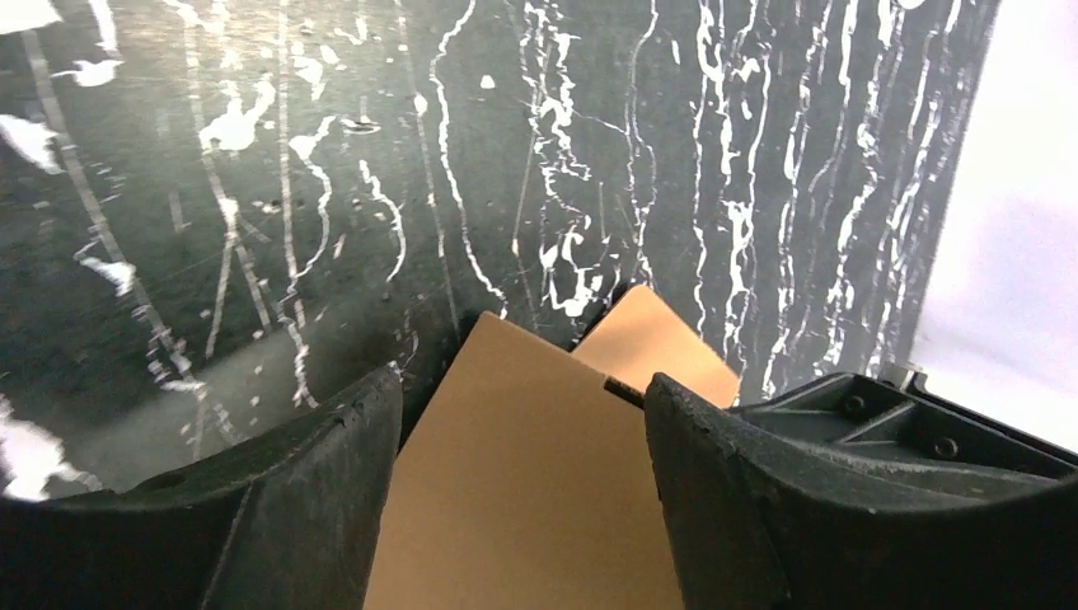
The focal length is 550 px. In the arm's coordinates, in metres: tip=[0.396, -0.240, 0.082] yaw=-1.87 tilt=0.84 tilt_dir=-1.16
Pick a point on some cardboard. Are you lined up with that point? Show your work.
Cardboard: at (641, 343)
Spot straight below the gripper: (407, 310)
Error right in the image ≈ 0.125 m
Error up in the image ≈ -0.047 m
Image right, in the arm's axes = (cos(yaw), sin(yaw)) = (cos(-1.87), sin(-1.87)) = (-0.295, -0.956)
Image up, in the arm's axes = (-sin(yaw), cos(yaw)) = (0.956, -0.295)
Move = error right * image right + error up * image up = 0.125 * (-0.295, -0.956) + (-0.047) * (0.956, -0.295) = (-0.082, -0.106) m
Goal = tip + move = (0.396, -0.240) + (-0.082, -0.106) = (0.314, -0.346) m
Length of the move = sqrt((-0.082)^2 + (-0.106)^2) = 0.134 m
Lined up (within 0.02 m)? 0.134 >= 0.02, so no
